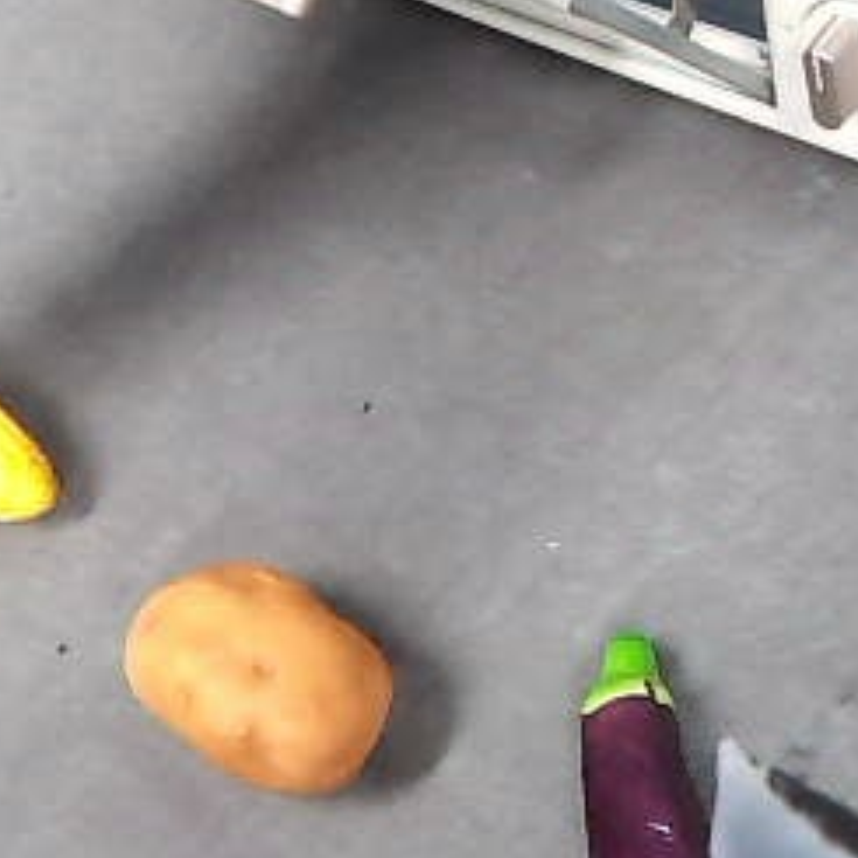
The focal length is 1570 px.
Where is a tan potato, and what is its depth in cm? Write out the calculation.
Location: (243, 656)
Endpoints: (161, 590), (361, 759)
Apparent size = √((361 − 161)² + (759 − 590)²) = 262 px
Physical size ≈ 8.3 cm
Depth = focal length × physical size ÷ apparent size = 1570 × 8.3 ÷ 262 = 49.7 cm
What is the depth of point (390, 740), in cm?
50.0
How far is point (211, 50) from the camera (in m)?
0.694
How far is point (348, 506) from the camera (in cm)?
55.0
